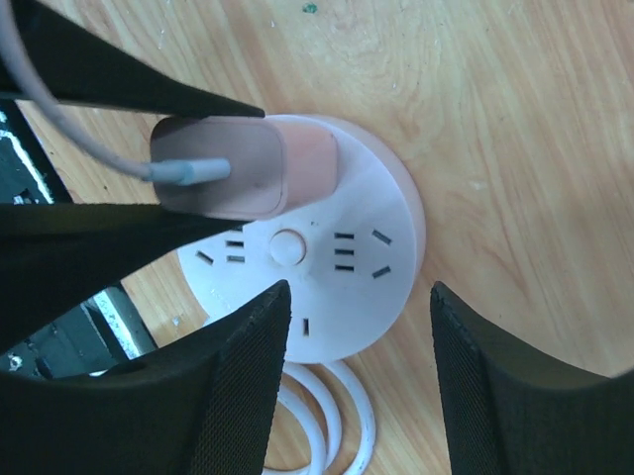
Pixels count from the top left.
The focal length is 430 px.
- How far does the round white socket at [341, 246] sit from the gripper fingertips?
- 2.0 cm
